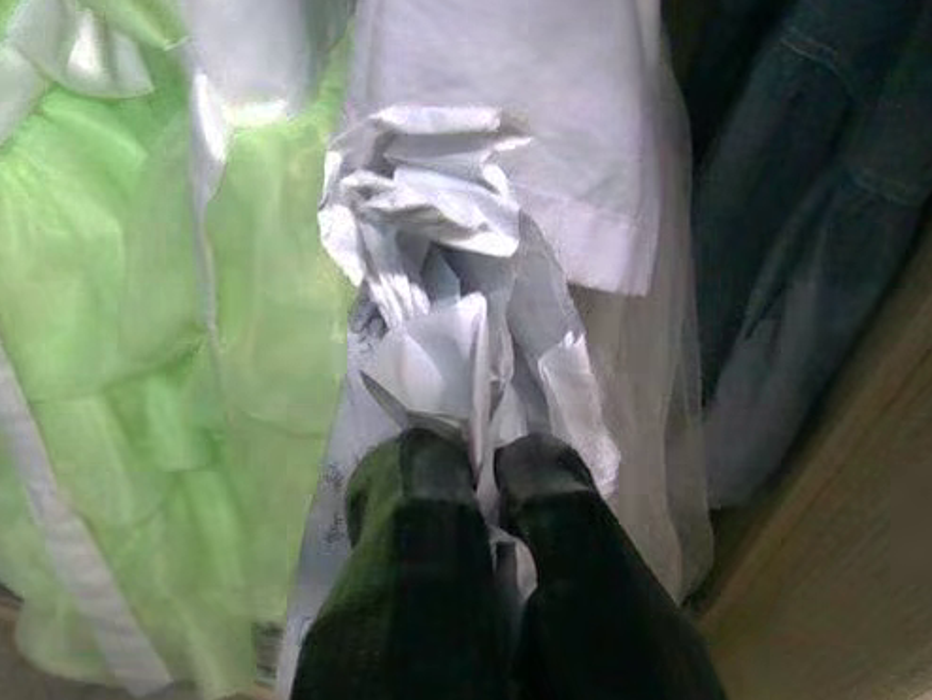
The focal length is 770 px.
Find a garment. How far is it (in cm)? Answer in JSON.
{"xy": [880, 83], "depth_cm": 30.1}
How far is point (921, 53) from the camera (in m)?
0.280
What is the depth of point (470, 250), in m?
0.097
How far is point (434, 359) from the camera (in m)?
0.089
